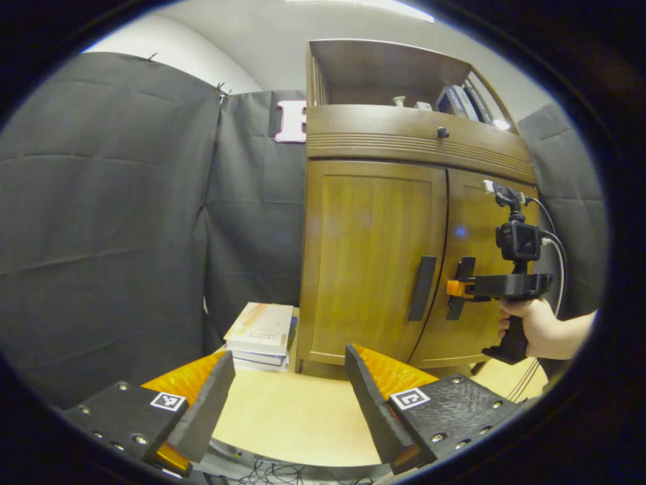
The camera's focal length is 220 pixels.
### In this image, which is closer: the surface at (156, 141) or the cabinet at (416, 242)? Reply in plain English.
Between the surface at (156, 141) and the cabinet at (416, 242), the one closer to the camera is the cabinet at (416, 242).

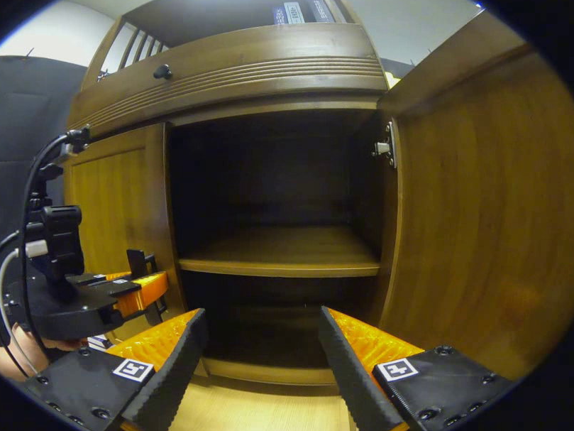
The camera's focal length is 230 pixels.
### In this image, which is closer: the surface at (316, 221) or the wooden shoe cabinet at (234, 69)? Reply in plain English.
Between the surface at (316, 221) and the wooden shoe cabinet at (234, 69), the one closer to the camera is the wooden shoe cabinet at (234, 69).

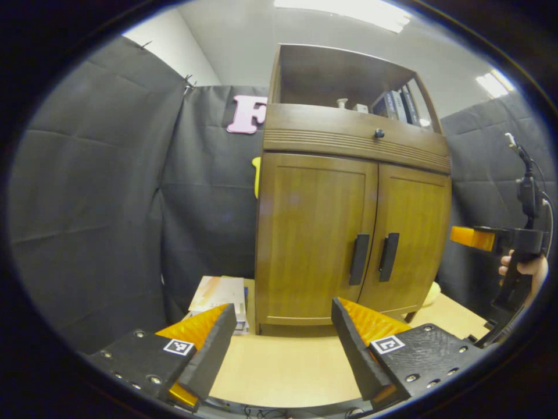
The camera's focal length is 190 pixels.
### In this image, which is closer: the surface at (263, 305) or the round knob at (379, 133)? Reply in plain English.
Between the surface at (263, 305) and the round knob at (379, 133), the one closer to the camera is the round knob at (379, 133).

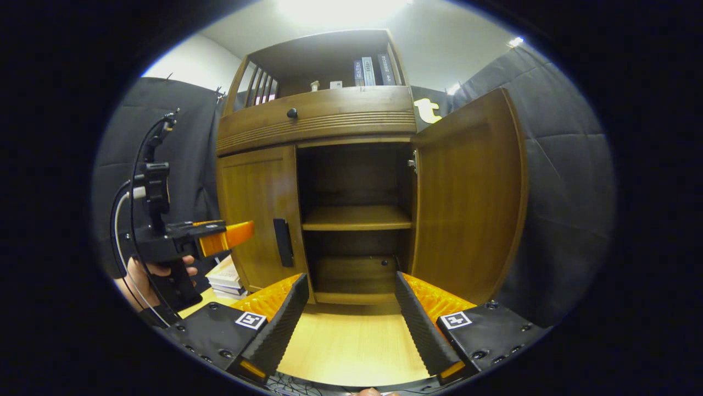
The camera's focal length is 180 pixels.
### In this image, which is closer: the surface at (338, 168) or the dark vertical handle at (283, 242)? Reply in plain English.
Between the surface at (338, 168) and the dark vertical handle at (283, 242), the one closer to the camera is the dark vertical handle at (283, 242).

